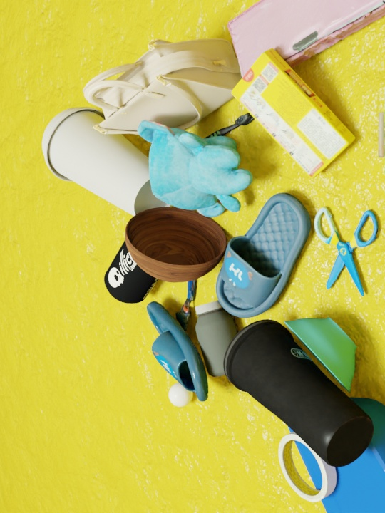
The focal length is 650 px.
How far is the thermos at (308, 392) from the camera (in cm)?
82.8
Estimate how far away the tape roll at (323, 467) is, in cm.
87.2
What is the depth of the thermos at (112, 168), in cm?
105.0
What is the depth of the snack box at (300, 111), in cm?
80.8
